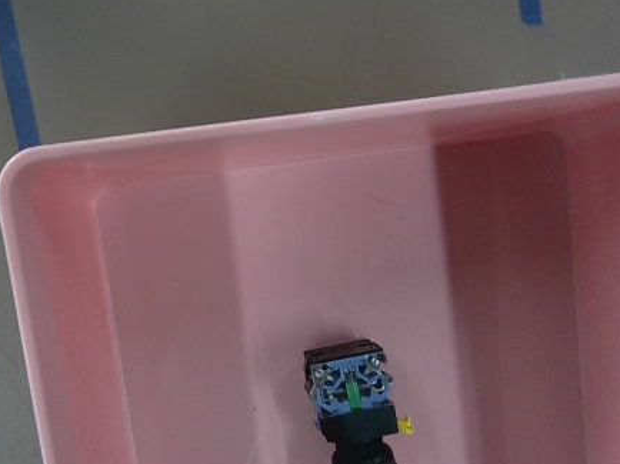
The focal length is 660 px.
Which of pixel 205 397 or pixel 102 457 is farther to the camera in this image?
pixel 205 397

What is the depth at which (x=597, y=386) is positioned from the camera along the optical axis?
0.32m

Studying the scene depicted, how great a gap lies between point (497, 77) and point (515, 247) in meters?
0.08

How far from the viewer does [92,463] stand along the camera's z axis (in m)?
0.23

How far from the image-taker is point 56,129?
28.6 cm

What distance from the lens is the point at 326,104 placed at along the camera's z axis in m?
0.30

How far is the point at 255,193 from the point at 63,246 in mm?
89

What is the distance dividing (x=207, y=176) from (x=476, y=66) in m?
0.13

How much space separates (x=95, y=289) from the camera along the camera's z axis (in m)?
0.28

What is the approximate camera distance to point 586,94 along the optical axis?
22.7 cm

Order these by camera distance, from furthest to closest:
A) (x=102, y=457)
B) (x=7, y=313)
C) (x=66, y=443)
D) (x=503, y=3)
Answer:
(x=503, y=3) → (x=7, y=313) → (x=102, y=457) → (x=66, y=443)

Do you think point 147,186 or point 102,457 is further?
point 147,186

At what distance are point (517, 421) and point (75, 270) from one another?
0.22 meters

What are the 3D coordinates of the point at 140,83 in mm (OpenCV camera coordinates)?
(-74, -65, 290)

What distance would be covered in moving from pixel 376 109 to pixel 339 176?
0.10 meters

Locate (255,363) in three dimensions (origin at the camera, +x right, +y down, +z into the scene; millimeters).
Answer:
(-25, 60, 300)

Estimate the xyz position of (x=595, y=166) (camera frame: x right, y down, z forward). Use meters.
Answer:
(0.125, -0.028, 0.303)

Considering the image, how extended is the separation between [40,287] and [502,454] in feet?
0.76

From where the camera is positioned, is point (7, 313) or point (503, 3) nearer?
point (7, 313)

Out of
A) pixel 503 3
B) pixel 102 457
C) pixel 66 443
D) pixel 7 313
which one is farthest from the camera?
pixel 503 3

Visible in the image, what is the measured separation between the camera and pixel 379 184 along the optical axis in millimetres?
305

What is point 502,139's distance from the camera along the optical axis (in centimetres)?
31.2

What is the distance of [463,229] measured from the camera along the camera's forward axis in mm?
312
